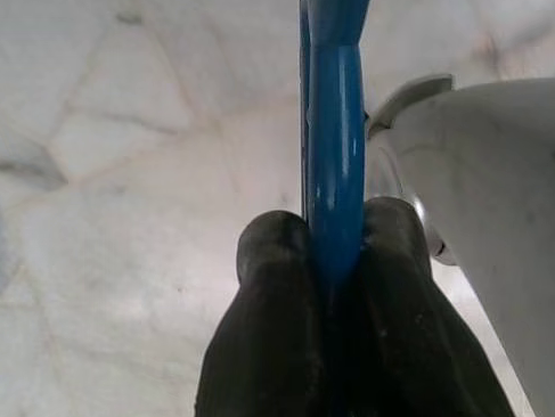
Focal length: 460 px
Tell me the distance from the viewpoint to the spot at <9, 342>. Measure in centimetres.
66.2 cm
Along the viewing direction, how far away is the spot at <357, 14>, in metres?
0.071 m
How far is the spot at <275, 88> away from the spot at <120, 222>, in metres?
0.276 m
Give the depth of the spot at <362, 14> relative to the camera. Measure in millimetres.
73 mm
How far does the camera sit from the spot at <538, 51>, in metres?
0.551 m
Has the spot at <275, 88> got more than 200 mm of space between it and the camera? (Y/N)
Y
